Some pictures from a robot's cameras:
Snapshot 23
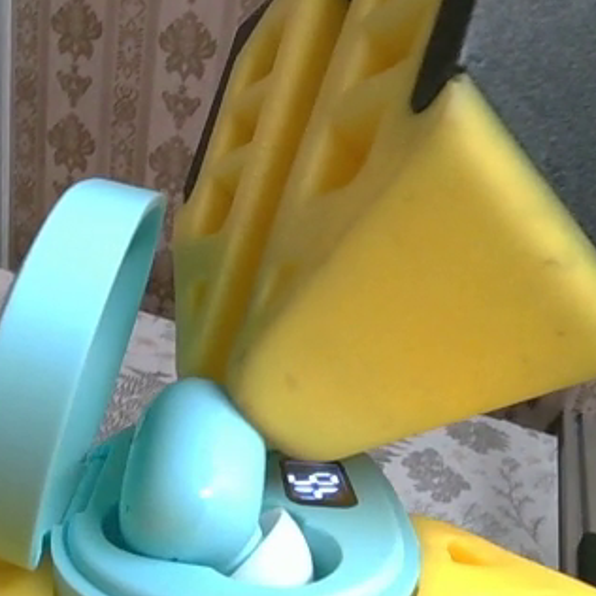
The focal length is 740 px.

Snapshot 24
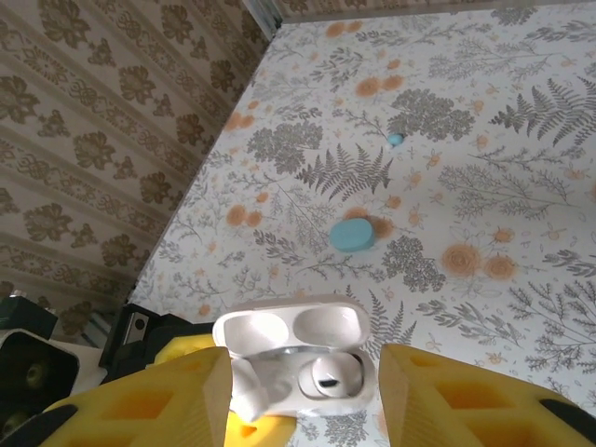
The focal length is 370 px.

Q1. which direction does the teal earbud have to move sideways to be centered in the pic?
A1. Left

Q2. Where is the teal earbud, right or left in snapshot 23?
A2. Left

